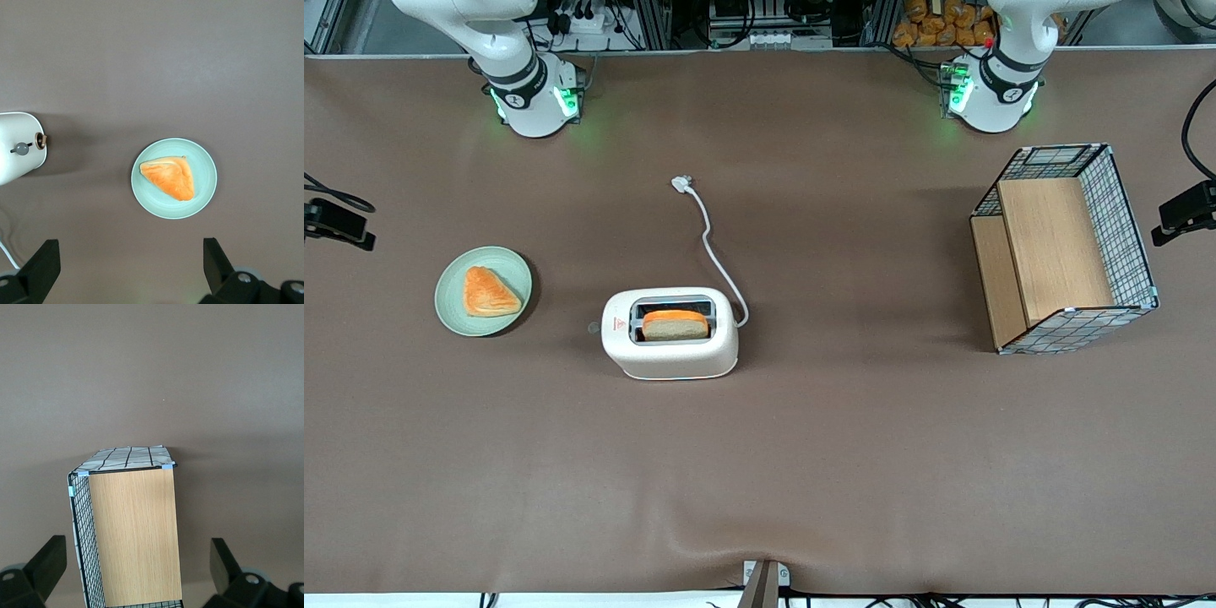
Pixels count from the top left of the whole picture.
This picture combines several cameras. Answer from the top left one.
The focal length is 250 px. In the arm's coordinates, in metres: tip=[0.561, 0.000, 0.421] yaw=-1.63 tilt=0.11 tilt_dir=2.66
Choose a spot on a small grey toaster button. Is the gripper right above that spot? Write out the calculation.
Small grey toaster button: pixel (21, 148)
Going straight down, the gripper lands at: (153, 134)
Offset right in the image ≈ -0.233 m
Offset up in the image ≈ -0.001 m
Image right, in the arm's axes = (cos(yaw), sin(yaw)) = (cos(-1.63), sin(-1.63)) = (-0.059, -0.998)
Image up, in the arm's axes = (-sin(yaw), cos(yaw)) = (0.998, -0.059)
Move = offset right × image right + offset up × image up = -0.233 × (-0.059, -0.998) + (-0.001) × (0.998, -0.059) = (0.013, 0.233) m
Goal = tip + move = (0.561, 0.000) + (0.013, 0.233) = (0.574, 0.233) m
Length of the move = √(0.013² + 0.233²) = 0.233 m
Lined up (within 0.02 m)? 0.233 ≥ 0.02, so no
